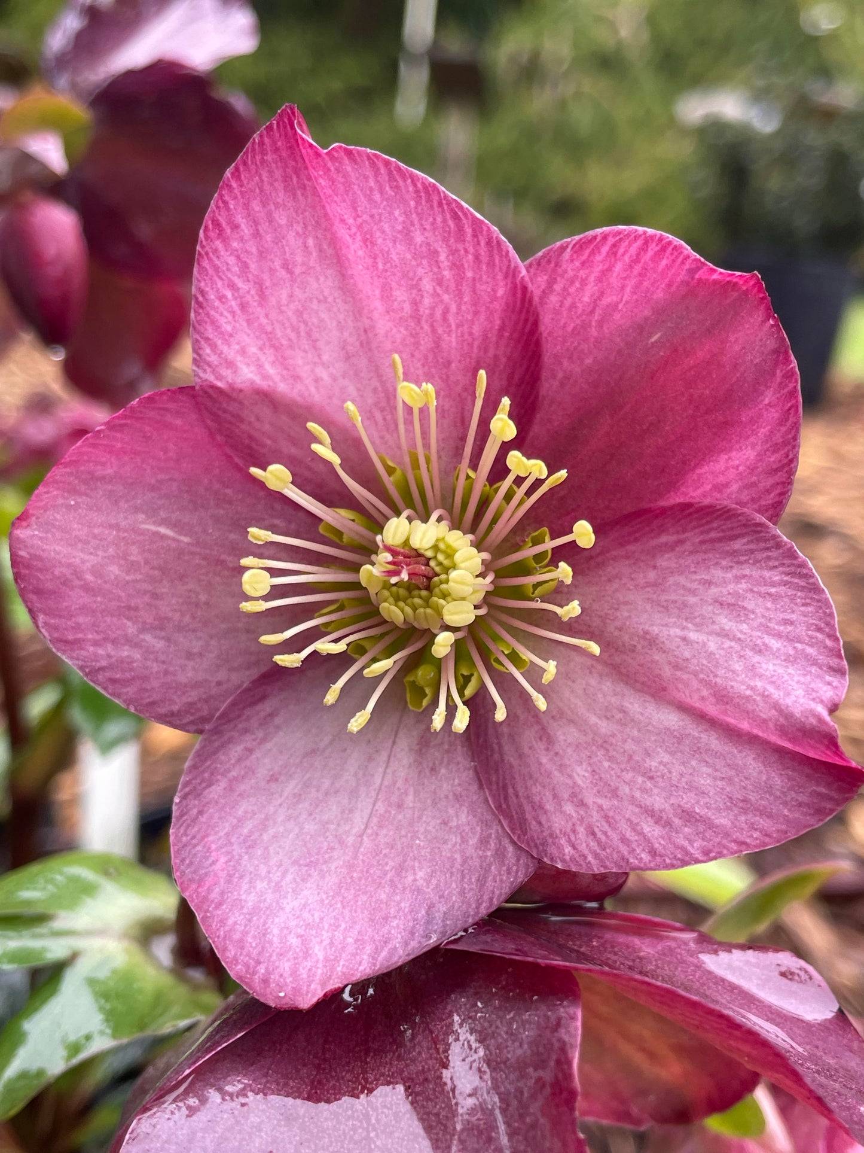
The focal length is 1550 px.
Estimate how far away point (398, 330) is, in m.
0.135
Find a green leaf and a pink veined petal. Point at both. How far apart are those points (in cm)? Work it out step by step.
Green leaf: at (769, 900), depth ~ 15.8 cm
Pink veined petal: at (351, 298), depth ~ 13.4 cm
Gap across the image ~ 7.0 cm
Depth gap = 15.8 - 13.4 = 2.4 cm
Total distance = sqrt(gap across the image**2 + depth gap**2) = sqrt(7.0**2 + 2.4**2) = 7.4 cm
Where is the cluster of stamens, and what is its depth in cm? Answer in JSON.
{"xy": [424, 566], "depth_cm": 14.2}
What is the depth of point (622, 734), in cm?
12.9
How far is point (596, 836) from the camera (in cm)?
12.5
